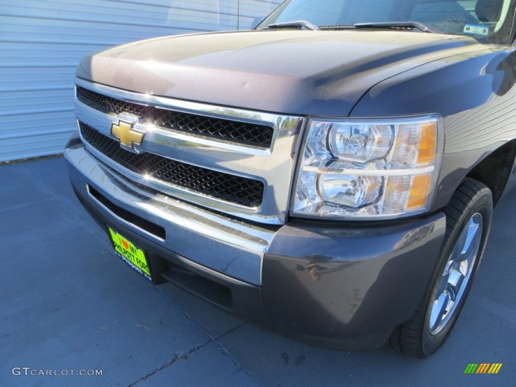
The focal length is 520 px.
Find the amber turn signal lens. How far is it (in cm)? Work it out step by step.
Position in the image: (428, 144)
Edge pixels: (425, 165), (430, 122)
Size in pixels = √((430 - 425)² + (165 - 122)²) = 43 px
Actual size ≈ 14.1 cm
Depth = focal length × actual size / size in pixels = 520 × 14.1 / 43 = 170.5 cm
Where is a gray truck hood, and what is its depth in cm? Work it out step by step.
Position in the image: (268, 66)
Edge pixels: (76, 72), (478, 48)
Size in pixels = √((478 - 76)² + (72 - 48)²) = 403 px
Actual size ≈ 152.9 cm
Depth = focal length × actual size / size in pixels = 520 × 152.9 / 403 = 197.3 cm
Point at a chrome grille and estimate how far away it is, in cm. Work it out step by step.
Position in the image: (194, 150)
Edge pixels: (75, 112), (292, 181)
Size in pixels = √((292 - 75)² + (181 - 112)²) = 228 px
Actual size ≈ 85.0 cm
Depth = focal length × actual size / size in pixels = 520 × 85.0 / 228 = 193.9 cm
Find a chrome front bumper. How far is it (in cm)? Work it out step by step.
Position in the image: (176, 221)
Edge pixels: (64, 154), (261, 264)
Size in pixels = √((261 - 64)² + (264 - 154)²) = 226 px
Actual size ≈ 84.7 cm
Depth = focal length × actual size / size in pixels = 520 × 84.7 / 226 = 194.9 cm
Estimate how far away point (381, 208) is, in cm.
175.0
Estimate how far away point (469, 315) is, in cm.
269.1
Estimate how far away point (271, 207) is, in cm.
180.3
